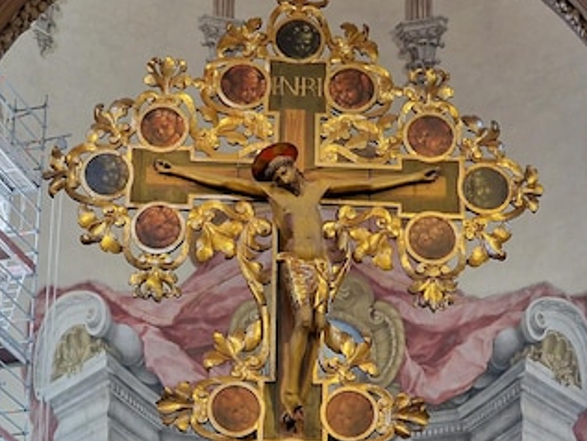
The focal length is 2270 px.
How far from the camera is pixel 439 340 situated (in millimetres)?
16202

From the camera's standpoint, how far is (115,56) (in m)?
16.7

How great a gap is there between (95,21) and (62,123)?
830mm

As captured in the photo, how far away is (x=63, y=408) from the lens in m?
15.8

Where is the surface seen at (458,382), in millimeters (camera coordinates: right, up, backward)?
(1166, -1146, -16006)

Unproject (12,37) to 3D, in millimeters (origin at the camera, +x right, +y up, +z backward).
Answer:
(-1332, 863, -10747)

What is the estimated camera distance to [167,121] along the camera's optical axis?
34.9 feet

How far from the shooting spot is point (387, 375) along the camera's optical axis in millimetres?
16132

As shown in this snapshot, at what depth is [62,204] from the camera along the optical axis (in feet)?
53.3

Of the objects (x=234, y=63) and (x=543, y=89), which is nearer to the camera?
(x=234, y=63)

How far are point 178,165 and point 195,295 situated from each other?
5.83 meters

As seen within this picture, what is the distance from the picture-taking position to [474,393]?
15.9m

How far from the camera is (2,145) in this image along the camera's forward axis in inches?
633

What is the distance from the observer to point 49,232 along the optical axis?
16222 millimetres

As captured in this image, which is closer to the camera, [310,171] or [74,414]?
[310,171]

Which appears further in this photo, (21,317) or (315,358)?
(21,317)

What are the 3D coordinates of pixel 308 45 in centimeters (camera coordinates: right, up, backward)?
(7, 83, -1084)

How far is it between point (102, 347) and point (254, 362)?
589 cm

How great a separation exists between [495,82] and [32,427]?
418cm

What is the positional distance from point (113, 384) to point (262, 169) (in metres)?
5.72

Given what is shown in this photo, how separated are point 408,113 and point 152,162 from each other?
1238mm
